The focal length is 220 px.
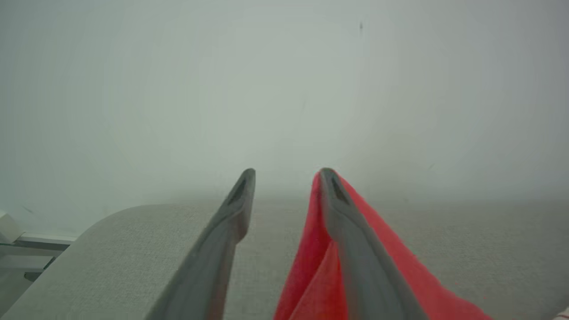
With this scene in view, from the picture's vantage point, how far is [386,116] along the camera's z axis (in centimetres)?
39.0

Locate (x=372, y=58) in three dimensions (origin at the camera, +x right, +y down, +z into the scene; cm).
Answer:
(14.1, -17.7, 34.0)

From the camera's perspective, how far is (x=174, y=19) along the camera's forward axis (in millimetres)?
330

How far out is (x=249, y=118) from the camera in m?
0.409

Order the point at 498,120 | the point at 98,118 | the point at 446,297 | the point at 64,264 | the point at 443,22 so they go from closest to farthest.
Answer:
the point at 446,297
the point at 64,264
the point at 443,22
the point at 498,120
the point at 98,118

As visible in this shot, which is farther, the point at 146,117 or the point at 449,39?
the point at 146,117

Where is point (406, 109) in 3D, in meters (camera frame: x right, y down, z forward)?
(0.218, -0.106, 0.380)

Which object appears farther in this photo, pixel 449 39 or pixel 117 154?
pixel 117 154

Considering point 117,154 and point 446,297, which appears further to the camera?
point 117,154

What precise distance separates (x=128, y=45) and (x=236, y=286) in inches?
16.53

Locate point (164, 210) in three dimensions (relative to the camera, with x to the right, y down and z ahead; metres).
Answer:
(-0.198, 0.069, 0.348)

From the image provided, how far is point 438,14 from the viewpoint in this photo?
11.94 inches

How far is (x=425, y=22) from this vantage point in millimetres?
309

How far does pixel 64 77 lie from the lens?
387 mm

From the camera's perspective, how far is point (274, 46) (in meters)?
0.342

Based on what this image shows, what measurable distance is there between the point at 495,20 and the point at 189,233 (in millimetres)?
548

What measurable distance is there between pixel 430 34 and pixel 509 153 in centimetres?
30.3

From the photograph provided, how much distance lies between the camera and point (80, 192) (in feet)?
1.767

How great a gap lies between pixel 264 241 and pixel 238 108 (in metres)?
0.247

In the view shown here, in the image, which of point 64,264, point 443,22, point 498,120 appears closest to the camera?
point 64,264

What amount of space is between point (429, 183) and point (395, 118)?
0.601ft

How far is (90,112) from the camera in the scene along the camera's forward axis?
423 millimetres

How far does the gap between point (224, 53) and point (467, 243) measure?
1.511ft
